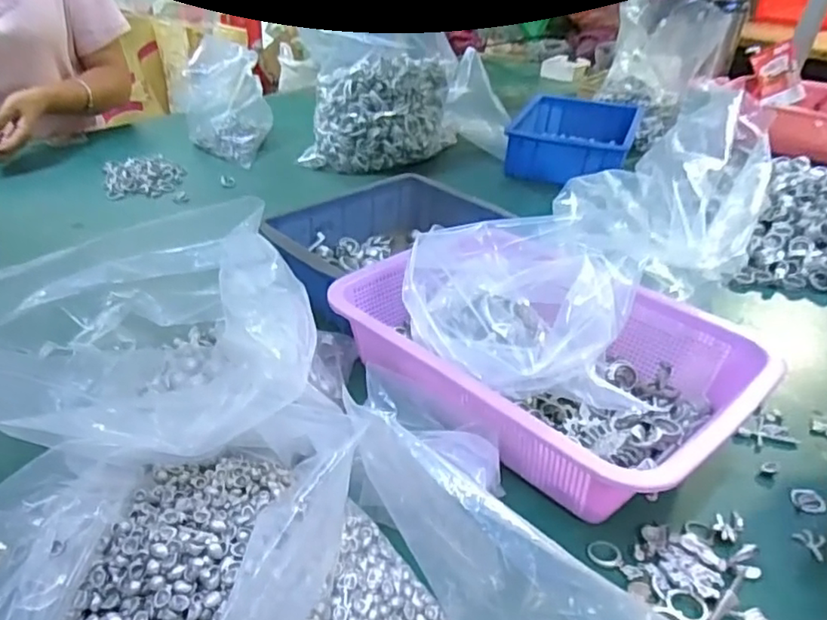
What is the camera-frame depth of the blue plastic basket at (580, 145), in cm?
99.9
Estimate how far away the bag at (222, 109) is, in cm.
97.2
